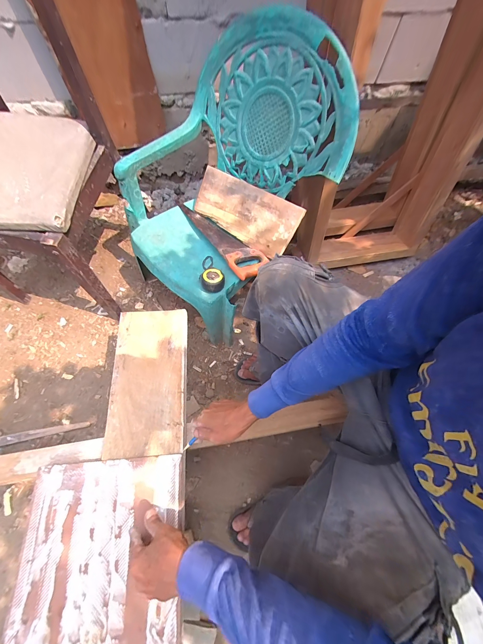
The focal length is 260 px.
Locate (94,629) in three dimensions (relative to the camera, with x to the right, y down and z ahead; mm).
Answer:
(-247, 517, 439)

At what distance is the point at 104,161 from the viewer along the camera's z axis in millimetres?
780

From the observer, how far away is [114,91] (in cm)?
88.8

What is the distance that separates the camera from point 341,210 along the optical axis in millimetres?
1149

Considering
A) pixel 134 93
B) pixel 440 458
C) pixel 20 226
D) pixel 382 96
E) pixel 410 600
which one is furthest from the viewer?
pixel 382 96

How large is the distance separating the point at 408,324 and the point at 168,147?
31.92 inches

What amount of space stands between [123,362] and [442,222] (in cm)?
144.6

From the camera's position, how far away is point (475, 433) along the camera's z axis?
0.230 meters

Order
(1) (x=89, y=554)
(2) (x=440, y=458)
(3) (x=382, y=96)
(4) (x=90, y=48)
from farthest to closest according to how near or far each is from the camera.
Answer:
(3) (x=382, y=96), (4) (x=90, y=48), (1) (x=89, y=554), (2) (x=440, y=458)

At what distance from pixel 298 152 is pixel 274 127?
100mm

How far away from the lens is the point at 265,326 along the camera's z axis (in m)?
0.563

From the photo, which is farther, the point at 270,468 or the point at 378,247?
the point at 378,247

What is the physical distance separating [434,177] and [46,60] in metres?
1.308

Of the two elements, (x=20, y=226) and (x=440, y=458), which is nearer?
(x=440, y=458)

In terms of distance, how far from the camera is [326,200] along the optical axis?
110.8cm

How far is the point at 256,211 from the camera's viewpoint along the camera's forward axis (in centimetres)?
81.7

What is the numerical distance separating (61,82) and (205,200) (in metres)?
0.569

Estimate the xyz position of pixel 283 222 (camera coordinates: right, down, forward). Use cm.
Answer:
(12.7, -30.3, 79.4)

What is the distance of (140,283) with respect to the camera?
1041 mm

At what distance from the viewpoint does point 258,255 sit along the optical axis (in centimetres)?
80.9

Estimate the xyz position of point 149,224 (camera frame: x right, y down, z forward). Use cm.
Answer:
(-30.1, -31.9, 85.0)

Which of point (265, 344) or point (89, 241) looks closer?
point (265, 344)

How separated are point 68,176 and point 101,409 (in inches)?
27.12
